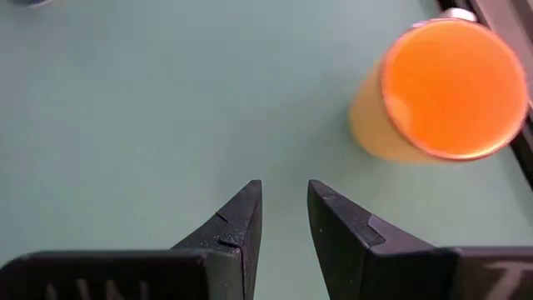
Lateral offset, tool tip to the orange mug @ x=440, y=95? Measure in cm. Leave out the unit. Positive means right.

11.2

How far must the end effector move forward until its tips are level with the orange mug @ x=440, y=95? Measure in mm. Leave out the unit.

92

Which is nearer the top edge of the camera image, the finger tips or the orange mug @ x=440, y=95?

the orange mug @ x=440, y=95

